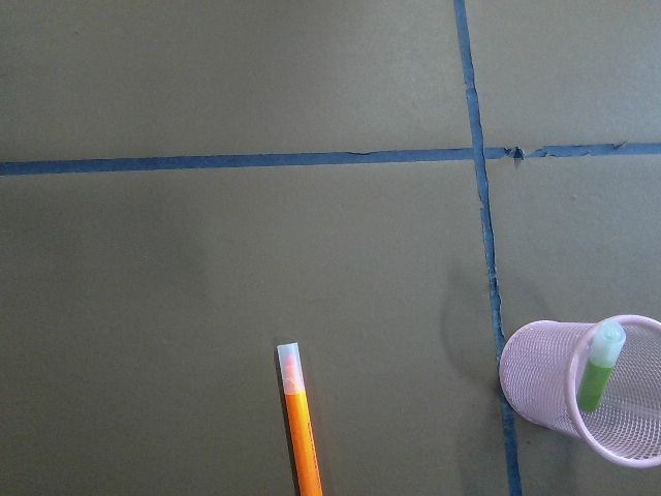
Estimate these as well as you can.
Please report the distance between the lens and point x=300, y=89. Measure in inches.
About 15.6 inches.
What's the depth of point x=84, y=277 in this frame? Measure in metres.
About 0.356 metres.
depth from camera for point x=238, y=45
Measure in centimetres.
About 39.7 centimetres.
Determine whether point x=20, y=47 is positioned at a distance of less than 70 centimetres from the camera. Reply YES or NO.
YES.
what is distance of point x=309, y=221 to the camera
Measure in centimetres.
About 38.2 centimetres.
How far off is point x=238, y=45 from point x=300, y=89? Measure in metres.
About 0.062 metres.
